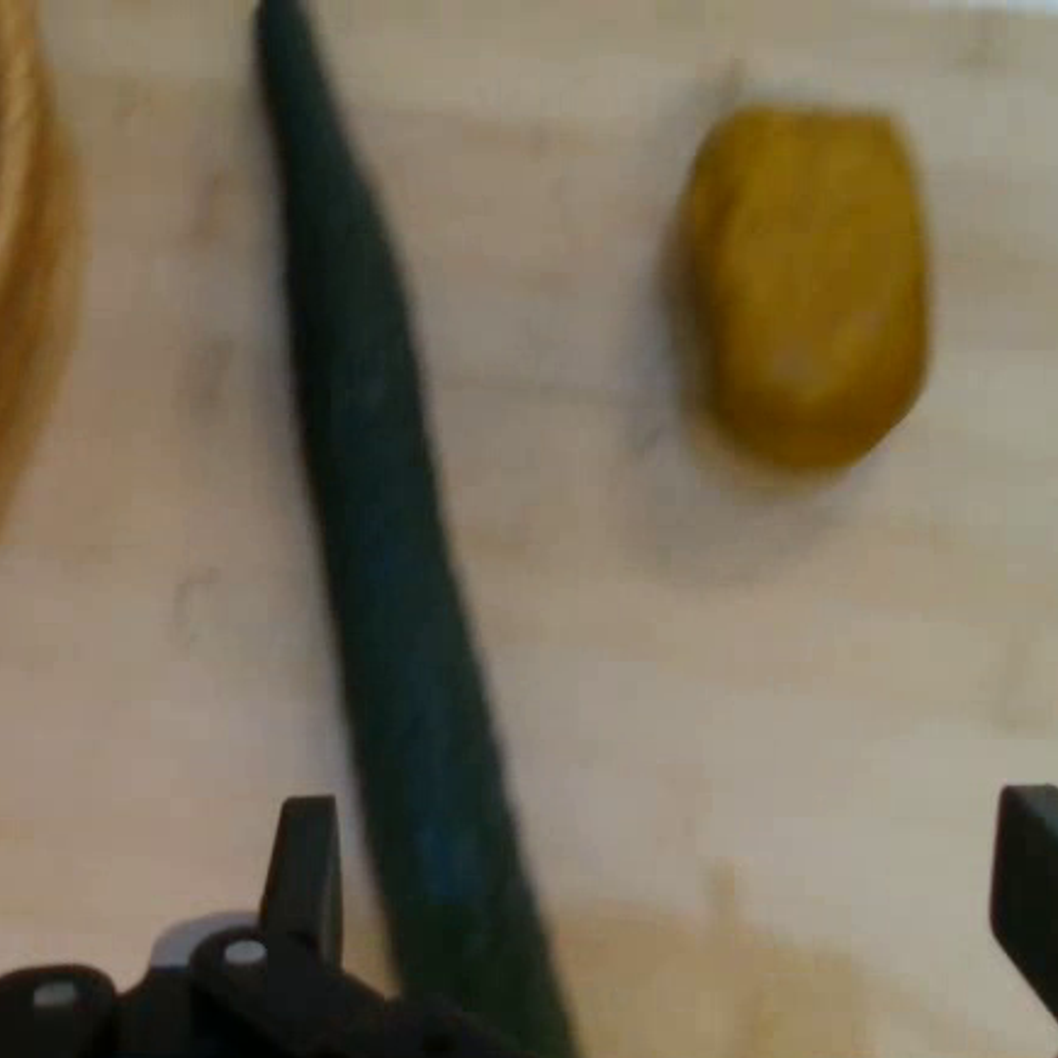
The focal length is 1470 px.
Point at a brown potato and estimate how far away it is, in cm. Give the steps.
Location: (806, 280)
Edge pixels: (793, 106), (810, 478)
Apparent span = √((810 - 793)² + (478 - 106)²) = 372 px
Physical span ≈ 9.3 cm
Depth = focal length · physical span / apparent span = 1470 · 9.3 / 372 = 36.8 cm
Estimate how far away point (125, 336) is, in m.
0.445
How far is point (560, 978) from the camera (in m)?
0.388
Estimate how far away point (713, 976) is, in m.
0.382
